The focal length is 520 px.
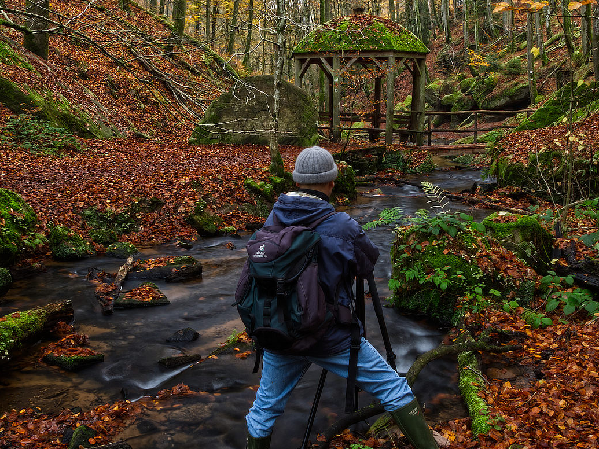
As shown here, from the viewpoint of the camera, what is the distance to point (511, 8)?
13.1 feet

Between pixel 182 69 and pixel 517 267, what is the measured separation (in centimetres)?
1997

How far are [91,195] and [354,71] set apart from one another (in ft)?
64.1

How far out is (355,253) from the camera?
2.89 metres

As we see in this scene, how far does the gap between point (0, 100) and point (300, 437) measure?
12.9 metres

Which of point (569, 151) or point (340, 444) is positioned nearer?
point (340, 444)

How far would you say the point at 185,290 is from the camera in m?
7.32

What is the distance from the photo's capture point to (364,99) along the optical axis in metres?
34.6

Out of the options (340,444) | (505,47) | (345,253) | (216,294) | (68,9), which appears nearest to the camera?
(345,253)

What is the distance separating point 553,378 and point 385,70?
14885mm

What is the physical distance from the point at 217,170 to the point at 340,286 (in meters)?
9.27

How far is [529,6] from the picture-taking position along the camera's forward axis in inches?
150

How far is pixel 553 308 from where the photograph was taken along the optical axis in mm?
5196

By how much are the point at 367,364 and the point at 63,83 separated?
52.2ft

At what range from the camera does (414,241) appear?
6208mm

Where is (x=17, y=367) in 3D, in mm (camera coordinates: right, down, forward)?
(-2634, 1339, 4967)

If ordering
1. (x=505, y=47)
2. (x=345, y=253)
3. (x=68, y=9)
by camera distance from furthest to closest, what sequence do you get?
(x=505, y=47), (x=68, y=9), (x=345, y=253)

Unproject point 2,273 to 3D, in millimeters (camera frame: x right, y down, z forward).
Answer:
(-3846, 641, 6890)

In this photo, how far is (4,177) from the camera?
33.7ft

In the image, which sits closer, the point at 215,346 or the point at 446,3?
the point at 215,346

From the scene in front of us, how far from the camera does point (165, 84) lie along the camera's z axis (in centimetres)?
2100

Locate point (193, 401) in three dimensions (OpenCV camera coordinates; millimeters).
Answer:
(-919, 1546, 4566)
